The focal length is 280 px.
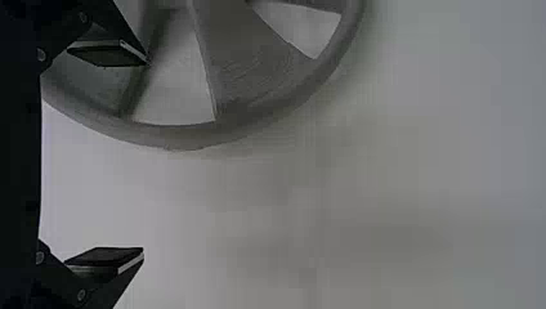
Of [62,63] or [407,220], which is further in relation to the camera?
[407,220]

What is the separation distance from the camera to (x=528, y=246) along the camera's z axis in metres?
0.242

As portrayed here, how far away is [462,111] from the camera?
0.244 metres

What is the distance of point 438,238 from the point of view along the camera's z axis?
0.237 m

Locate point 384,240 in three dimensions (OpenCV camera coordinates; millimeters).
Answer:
(93, 70, 234)

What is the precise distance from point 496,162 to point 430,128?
6.7 cm

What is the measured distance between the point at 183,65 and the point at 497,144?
11.19 inches

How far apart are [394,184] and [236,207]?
13.6cm

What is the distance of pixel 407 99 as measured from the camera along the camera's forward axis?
0.795ft

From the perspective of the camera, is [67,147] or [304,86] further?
[67,147]

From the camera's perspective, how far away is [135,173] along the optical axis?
235 mm

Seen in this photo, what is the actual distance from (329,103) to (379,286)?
0.161m

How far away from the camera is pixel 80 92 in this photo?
0.673 ft

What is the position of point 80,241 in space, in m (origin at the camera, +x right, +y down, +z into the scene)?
(-0.162, 0.071, 0.230)

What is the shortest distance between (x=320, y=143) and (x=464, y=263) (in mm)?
162

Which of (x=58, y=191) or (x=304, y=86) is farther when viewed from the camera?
(x=58, y=191)

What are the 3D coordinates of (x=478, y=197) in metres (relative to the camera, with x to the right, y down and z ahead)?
(0.178, 0.035, 0.241)

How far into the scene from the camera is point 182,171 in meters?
0.235

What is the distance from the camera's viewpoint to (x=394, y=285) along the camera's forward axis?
0.233 meters

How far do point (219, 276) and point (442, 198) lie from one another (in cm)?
20.1

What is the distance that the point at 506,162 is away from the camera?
24.4cm
